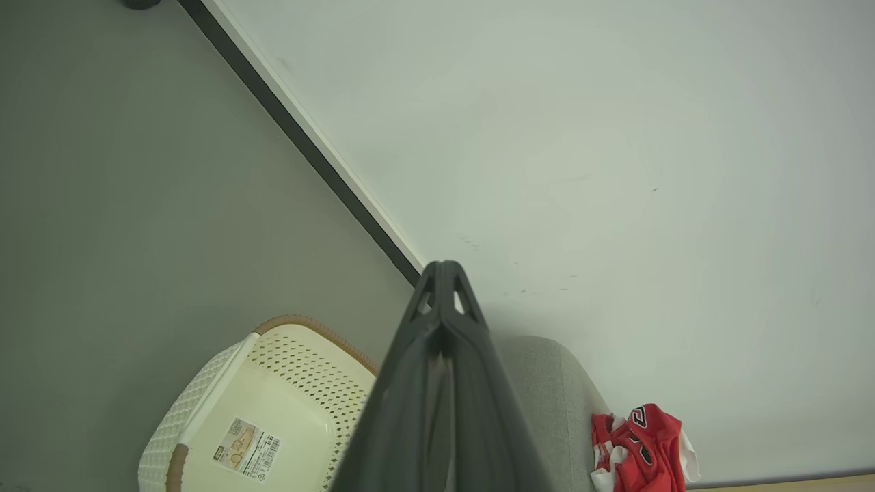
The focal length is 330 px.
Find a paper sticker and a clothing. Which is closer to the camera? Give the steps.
Paper sticker: pixel (247, 449), depth: about 44.5 cm
Clothing: pixel (645, 455), depth: about 54.1 cm
Compare the depths: 44.5 < 54.1
Closer: paper sticker
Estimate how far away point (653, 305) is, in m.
0.77
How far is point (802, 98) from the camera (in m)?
0.48
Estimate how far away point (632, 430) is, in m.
0.58
